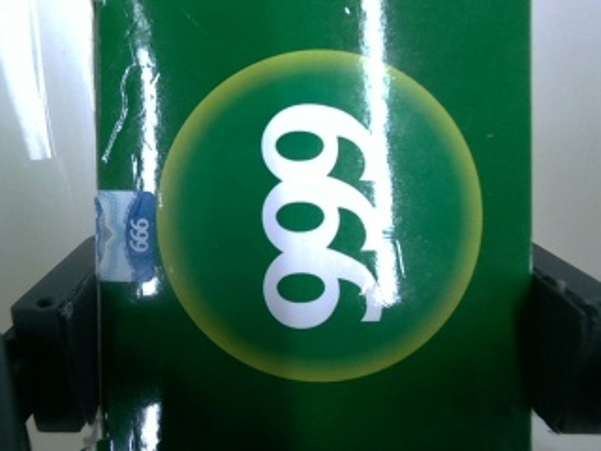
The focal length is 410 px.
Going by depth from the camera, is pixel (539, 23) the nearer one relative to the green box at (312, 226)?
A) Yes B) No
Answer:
B
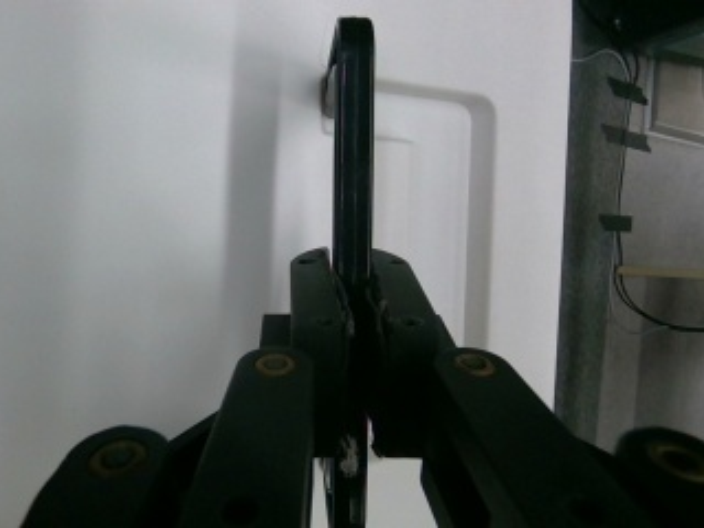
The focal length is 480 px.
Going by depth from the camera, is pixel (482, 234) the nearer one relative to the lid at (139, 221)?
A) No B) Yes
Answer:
A
